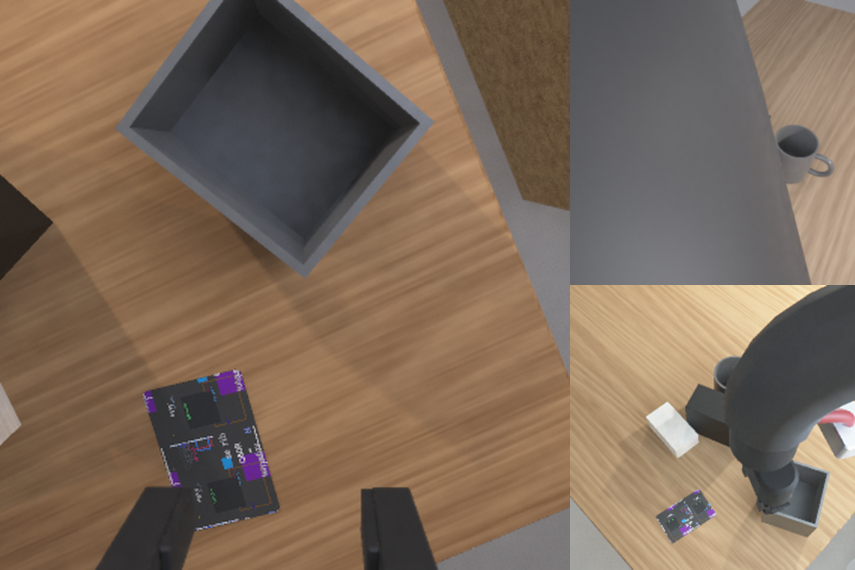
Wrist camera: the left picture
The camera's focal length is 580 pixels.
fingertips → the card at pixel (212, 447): 0.20 metres
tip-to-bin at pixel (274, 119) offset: left 0.01 metres, up 0.09 metres, forward 0.18 metres
